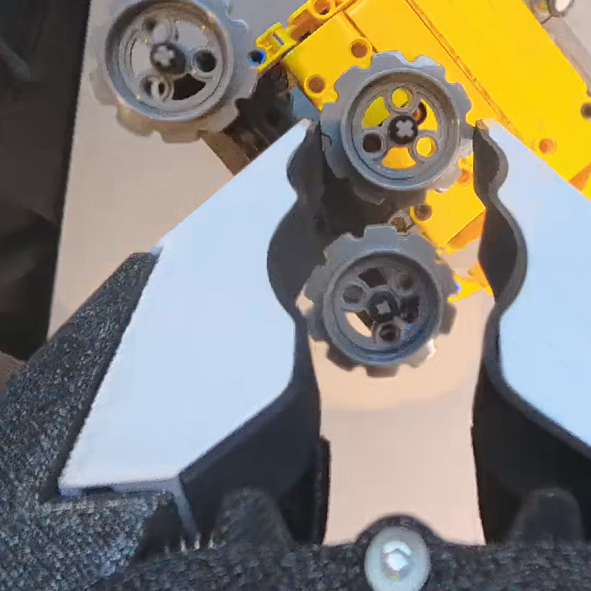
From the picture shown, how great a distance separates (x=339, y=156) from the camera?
13.8 cm

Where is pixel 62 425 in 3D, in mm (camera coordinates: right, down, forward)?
(-25, 13, 77)

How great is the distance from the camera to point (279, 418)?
74 mm

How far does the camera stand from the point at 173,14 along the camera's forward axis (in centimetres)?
13.8

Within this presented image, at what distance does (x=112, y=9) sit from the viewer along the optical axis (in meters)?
0.135

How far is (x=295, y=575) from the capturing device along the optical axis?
57 mm

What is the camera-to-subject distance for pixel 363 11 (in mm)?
153

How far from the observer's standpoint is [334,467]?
300 mm

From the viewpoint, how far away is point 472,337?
265mm

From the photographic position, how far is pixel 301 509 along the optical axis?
0.296 metres
